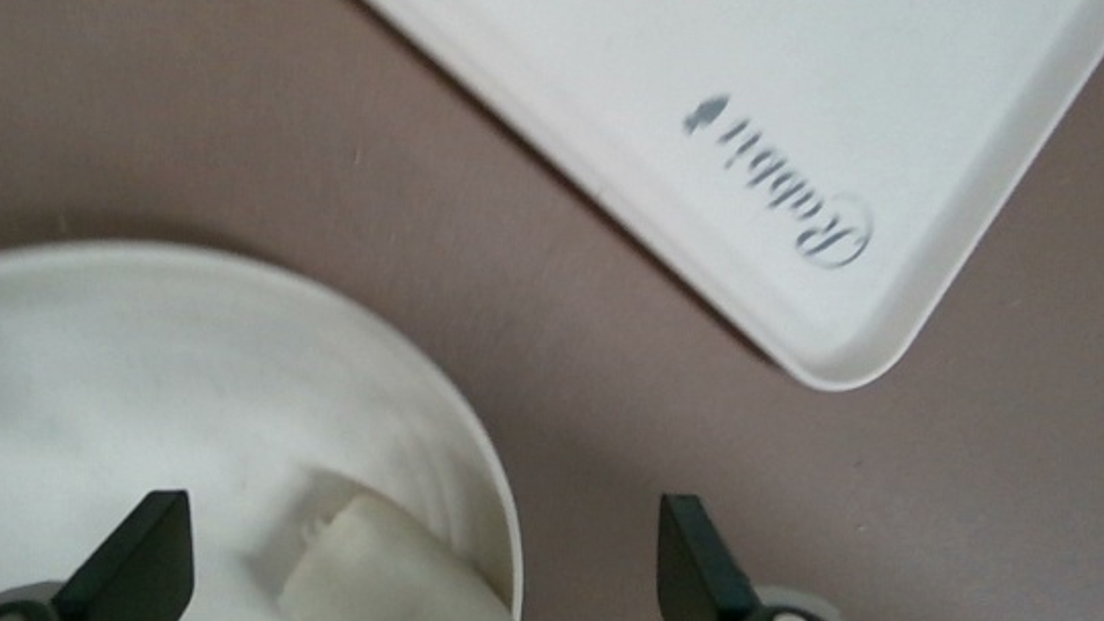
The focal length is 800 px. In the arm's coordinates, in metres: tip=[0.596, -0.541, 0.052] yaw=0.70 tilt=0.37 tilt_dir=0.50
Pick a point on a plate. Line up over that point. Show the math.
Plate: at (7, 397)
Where the gripper would land: (365, 443)
Error right in the picture ≈ -0.083 m
Error up in the picture ≈ 0.026 m
Picture right, in the arm's axes = (cos(yaw), sin(yaw)) = (cos(0.70), sin(0.70)) = (0.765, 0.644)
Picture up, in the arm's axes = (-sin(yaw), cos(yaw)) = (-0.644, 0.765)
Move = error right · picture right + error up · picture up = -0.083 · (0.765, 0.644) + 0.026 · (-0.644, 0.765) = (-0.080, -0.034) m
New position = tip + move = (0.596, -0.541) + (-0.080, -0.034) = (0.516, -0.575) m
Distance to move = √((-0.080)² + (-0.034)²) = 0.087 m
Lined up before moving (within 0.02 m)? 0.087 ≥ 0.02, so no
